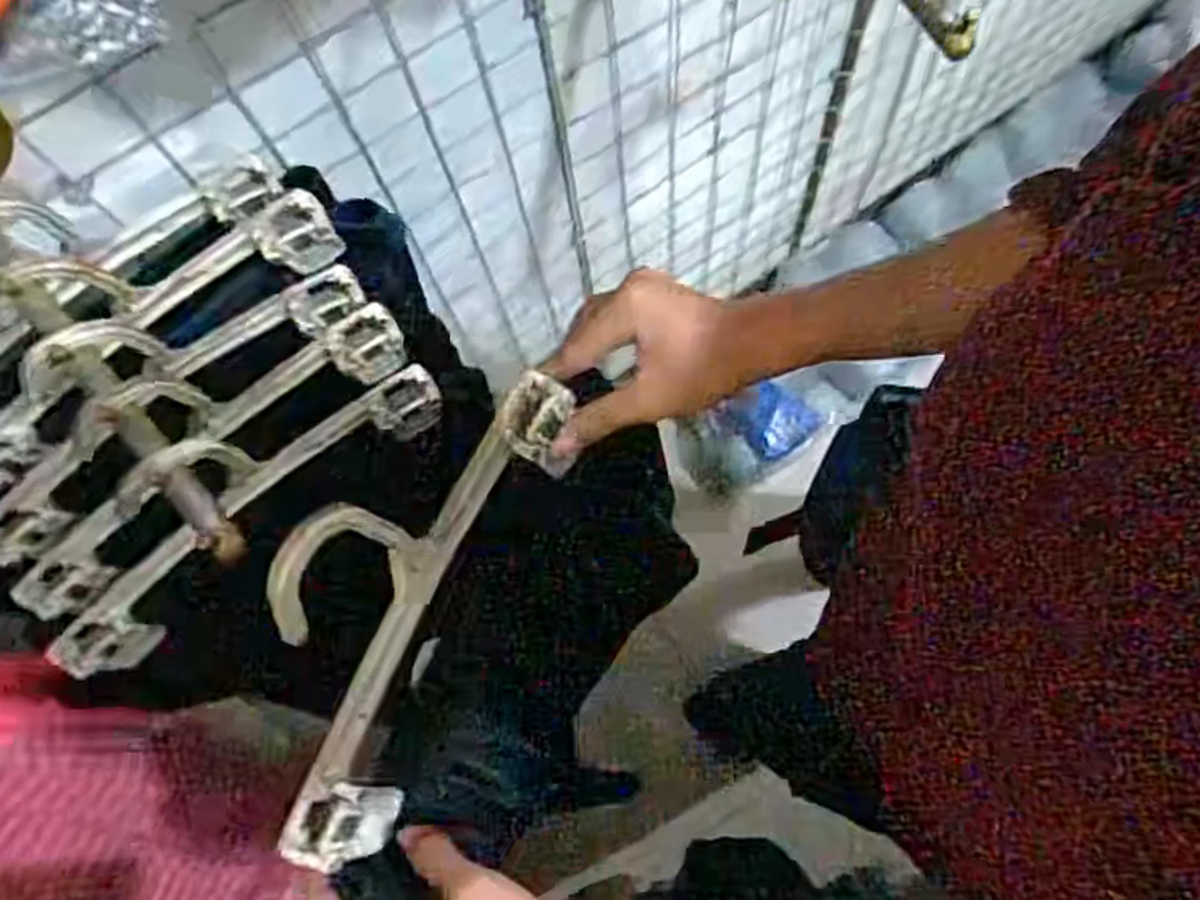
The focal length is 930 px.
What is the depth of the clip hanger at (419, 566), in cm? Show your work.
Endpoints: (531, 370), (290, 864)
Actual size ~ 24.0 cm
Size in pixels = sqrt((531 - 290)**2 + (864 - 370)**2) = 550 px
Depth = focal length * actual size / size in pixels = 930 * 24.0 / 550 = 40.6 cm
